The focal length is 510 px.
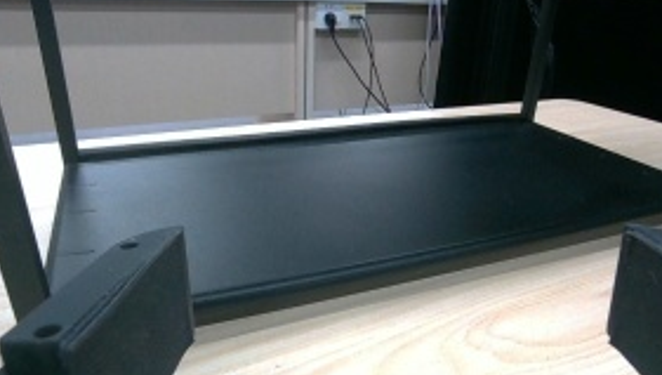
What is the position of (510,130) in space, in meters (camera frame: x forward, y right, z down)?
(0.431, 0.153, -0.048)

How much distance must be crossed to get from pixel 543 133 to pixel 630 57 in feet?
3.05

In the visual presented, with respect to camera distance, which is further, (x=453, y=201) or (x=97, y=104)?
(x=97, y=104)

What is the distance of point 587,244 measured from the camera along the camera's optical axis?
27.0 cm

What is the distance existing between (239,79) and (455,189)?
1364 mm

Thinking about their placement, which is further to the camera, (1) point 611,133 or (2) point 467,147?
(1) point 611,133

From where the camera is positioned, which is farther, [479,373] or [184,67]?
[184,67]

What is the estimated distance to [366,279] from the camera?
0.21 metres

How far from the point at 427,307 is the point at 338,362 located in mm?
50

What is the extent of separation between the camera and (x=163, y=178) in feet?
1.02

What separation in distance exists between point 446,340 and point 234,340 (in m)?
0.08

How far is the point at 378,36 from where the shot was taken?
172.9cm

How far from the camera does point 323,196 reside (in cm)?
29.5

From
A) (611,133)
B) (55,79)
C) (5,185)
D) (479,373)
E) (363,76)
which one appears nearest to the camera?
(5,185)

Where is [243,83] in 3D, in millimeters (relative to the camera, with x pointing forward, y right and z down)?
(1595, -264, -316)

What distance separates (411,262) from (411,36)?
1.67 metres

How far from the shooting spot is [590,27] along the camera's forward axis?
1259 mm

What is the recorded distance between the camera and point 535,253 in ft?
0.84

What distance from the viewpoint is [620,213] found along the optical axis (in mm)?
274

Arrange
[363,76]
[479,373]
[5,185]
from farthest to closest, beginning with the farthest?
[363,76] > [479,373] > [5,185]

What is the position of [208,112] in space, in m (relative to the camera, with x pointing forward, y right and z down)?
(1.588, -0.370, -0.228)

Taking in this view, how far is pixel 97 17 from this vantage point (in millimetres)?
1369

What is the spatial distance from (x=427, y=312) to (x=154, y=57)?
1.42m
